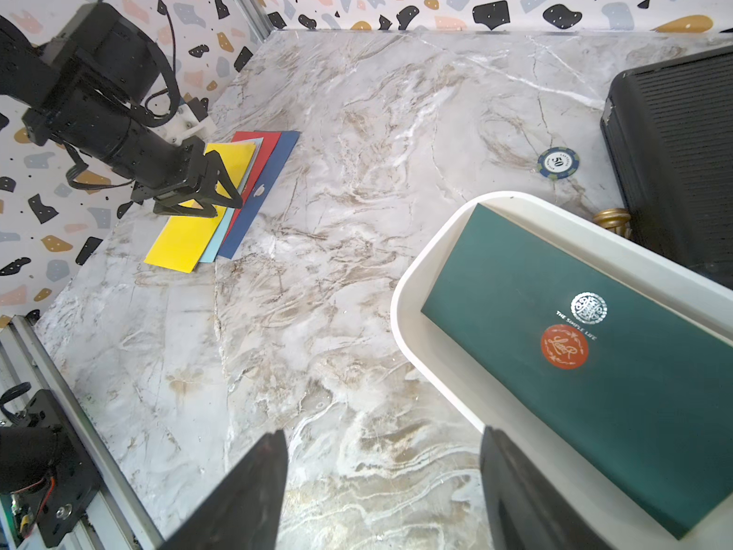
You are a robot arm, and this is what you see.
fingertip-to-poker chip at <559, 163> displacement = Right by 187 millimetres; up by 31 millimetres; forward by 289 millimetres.
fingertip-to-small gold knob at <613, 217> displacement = Right by 197 millimetres; up by 3 millimetres; forward by 202 millimetres.
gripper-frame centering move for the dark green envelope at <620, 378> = Right by 156 millimetres; down by 66 millimetres.
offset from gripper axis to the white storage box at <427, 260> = Right by 37 millimetres; down by 31 millimetres.
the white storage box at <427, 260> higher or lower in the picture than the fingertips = Higher.
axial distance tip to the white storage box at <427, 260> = 189 millimetres.
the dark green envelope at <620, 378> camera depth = 208 millimetres.
